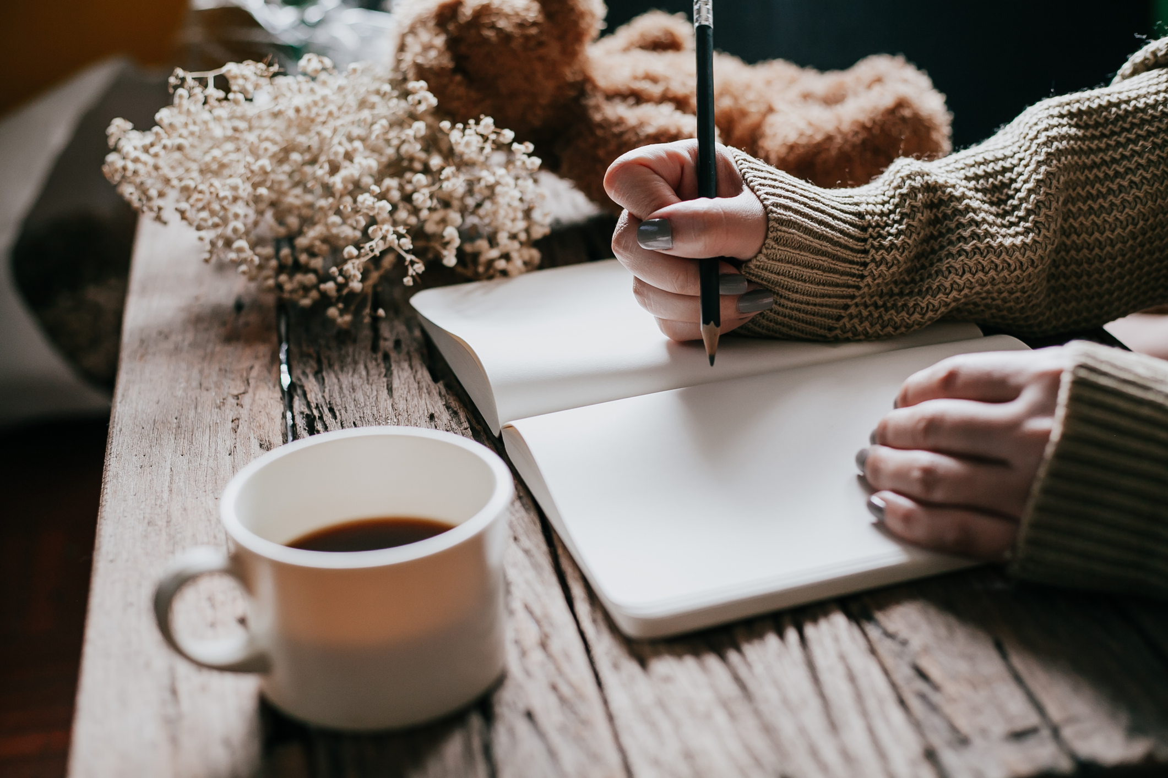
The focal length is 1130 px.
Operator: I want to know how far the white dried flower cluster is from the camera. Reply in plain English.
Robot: I'd say 50.5 cm.
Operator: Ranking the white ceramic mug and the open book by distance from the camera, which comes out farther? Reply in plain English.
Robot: The open book is farther.
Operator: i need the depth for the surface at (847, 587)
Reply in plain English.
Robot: About 33.7 cm.
